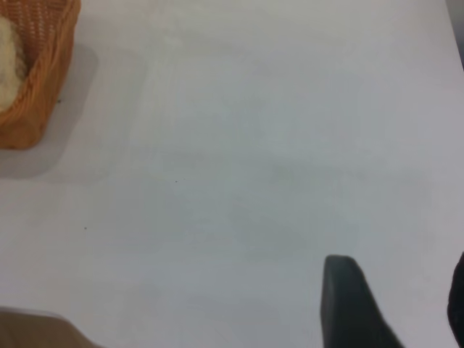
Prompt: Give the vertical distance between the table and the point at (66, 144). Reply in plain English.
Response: The point at (66, 144) is 0.0 centimeters above the table.

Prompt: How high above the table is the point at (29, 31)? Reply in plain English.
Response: Measured up from the table, the point at (29, 31) is at 4.4 centimeters.

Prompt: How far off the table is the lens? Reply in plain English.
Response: The camera is 42.6 centimeters above the table.

